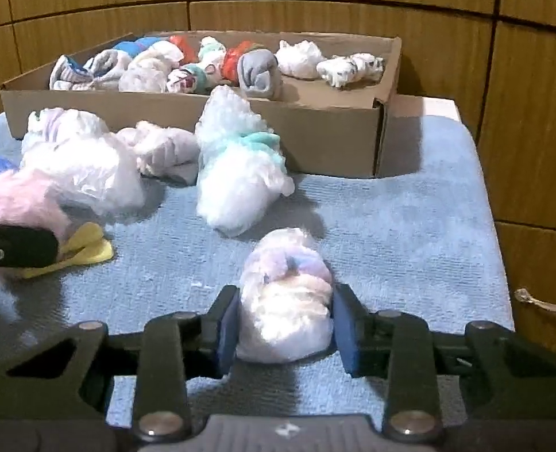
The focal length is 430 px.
Query: which one closer to camera, the blue cloth located at (404, 234) or the spot at (503, 19)?
Result: The blue cloth located at (404, 234).
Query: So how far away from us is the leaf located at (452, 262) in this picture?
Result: I don't see a leaf.
